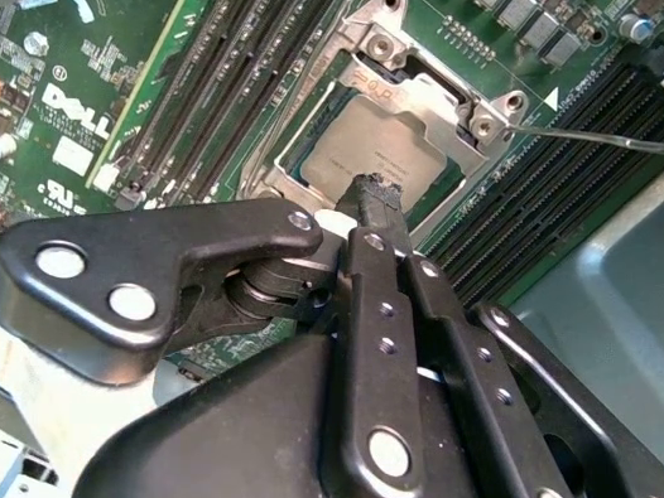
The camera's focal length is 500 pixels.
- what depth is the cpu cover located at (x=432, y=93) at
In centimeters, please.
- The camera is 16.2 cm from the cpu cover located at (x=432, y=93).
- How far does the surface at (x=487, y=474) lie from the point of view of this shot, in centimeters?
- I'd estimate 7.3 cm.
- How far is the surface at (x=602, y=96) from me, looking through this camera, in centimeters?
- Around 17.2 cm.
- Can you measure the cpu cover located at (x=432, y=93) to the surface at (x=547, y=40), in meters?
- That's roughly 0.043 m.
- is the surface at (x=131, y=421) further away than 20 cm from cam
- no
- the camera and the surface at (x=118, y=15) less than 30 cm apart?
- yes
